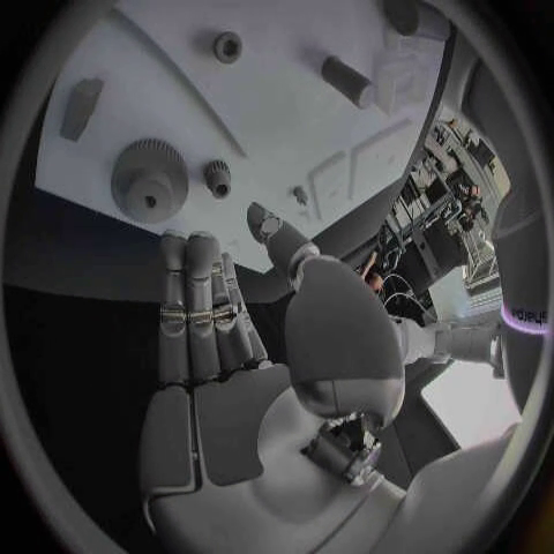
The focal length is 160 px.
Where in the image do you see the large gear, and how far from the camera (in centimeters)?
(148, 178), 7.2 centimeters

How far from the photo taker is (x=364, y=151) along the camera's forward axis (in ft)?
0.502

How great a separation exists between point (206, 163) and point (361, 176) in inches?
8.65

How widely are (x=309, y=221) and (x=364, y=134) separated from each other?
147mm

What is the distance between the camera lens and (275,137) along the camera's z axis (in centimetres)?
10.7

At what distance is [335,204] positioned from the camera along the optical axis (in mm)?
246

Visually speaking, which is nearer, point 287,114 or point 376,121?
point 287,114

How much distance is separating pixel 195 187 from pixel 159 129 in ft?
0.176

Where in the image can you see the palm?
(221, 382)

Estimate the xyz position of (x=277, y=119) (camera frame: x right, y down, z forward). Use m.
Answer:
(0.004, -0.092, 0.092)

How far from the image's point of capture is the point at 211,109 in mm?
74

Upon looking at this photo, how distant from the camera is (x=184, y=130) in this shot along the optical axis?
3.04 inches

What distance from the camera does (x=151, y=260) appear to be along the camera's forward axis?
16.4 centimetres

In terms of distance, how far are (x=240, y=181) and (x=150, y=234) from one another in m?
0.107

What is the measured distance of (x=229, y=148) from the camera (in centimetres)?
10.5

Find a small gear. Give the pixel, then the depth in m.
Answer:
(217, 176), 0.104 m

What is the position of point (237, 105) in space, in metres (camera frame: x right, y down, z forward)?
(-0.022, -0.084, 0.072)

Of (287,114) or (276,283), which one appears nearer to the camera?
(287,114)

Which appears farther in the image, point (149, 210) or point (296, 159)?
point (296, 159)

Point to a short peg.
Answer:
(227, 47)

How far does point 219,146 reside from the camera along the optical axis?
0.100 meters
